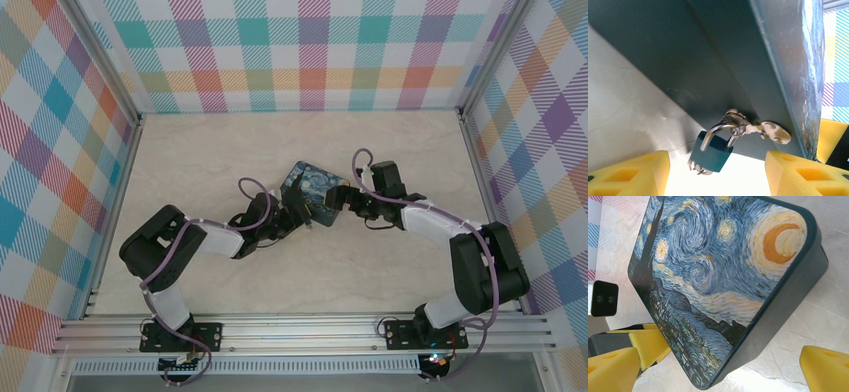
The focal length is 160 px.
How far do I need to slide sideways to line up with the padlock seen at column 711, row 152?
left 0.4 centimetres
